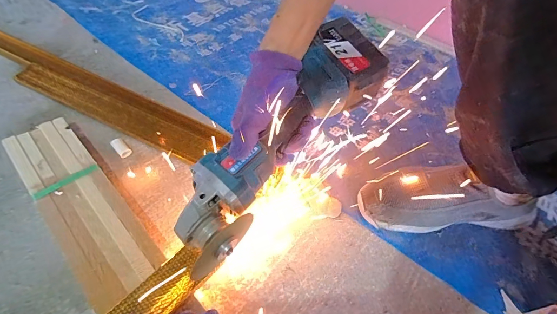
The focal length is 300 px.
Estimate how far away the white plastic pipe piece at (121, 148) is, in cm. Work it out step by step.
Edges: (114, 139), (128, 156)
Physical size ≈ 3.8 cm
Size in the image = √((128 − 114)² + (156 − 139)²) = 22 px
Distance from the camera = focal length × physical size ÷ size in the image = 300 × 3.8 ÷ 22 = 51.8 cm
